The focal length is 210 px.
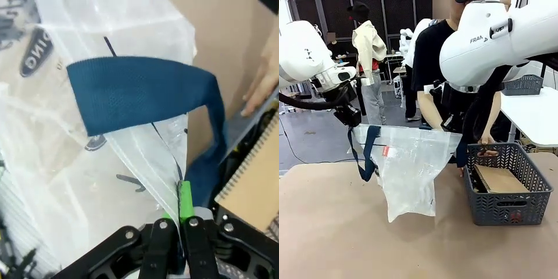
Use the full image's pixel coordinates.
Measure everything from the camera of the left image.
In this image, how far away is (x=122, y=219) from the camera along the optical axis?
0.417 meters

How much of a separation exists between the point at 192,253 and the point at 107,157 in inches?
13.02

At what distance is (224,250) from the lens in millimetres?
89

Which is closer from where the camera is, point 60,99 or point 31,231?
point 60,99

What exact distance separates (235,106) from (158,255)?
1.088 feet

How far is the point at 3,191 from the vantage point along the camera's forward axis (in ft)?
2.077

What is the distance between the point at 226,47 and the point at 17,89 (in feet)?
1.411

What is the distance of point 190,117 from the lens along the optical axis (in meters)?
0.361

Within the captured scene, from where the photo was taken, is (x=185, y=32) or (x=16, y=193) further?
(x=16, y=193)

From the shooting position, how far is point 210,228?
98 millimetres

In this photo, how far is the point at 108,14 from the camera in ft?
1.088

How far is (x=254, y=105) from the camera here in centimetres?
25.9

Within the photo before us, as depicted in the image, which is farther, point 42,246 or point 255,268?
point 42,246

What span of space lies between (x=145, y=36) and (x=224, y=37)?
0.466ft

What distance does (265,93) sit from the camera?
0.240 m

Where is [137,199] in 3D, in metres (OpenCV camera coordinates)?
(-0.004, 0.117, 0.404)

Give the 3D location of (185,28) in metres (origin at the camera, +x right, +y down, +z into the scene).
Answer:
(0.080, -0.202, 0.338)
